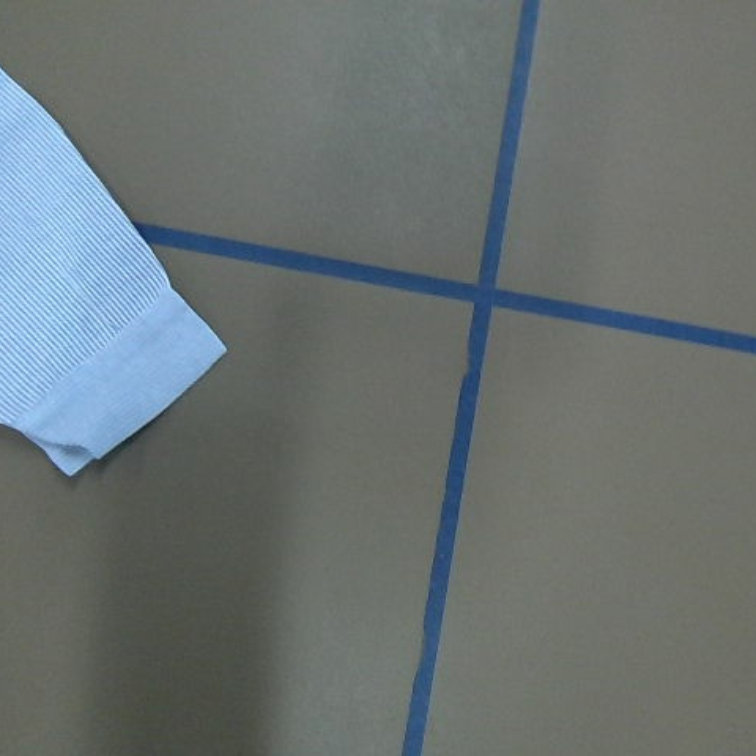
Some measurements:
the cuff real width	4.4 cm
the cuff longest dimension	10.1 cm
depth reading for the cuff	38.1 cm
